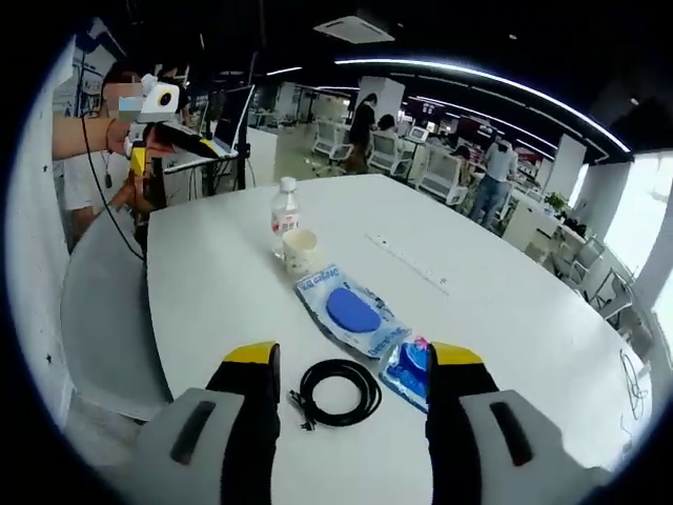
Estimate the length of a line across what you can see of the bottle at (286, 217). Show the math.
Physical span ≈ 5.7 cm
Opposite edges: (271, 217), (299, 217)
Span in pixels = 299 - 271 = 28 px
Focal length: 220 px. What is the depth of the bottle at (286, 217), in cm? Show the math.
Distance = focal length × physical span / span in pixels = 220 × 5.7 / 28 = 44.8 cm
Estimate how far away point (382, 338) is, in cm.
34.2
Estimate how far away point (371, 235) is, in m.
0.651
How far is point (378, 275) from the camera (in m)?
0.503
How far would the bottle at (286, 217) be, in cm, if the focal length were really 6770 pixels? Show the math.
Distance = focal length × physical span / span in pixels = 6770 × 5.7 / 28 = 1378.2 cm
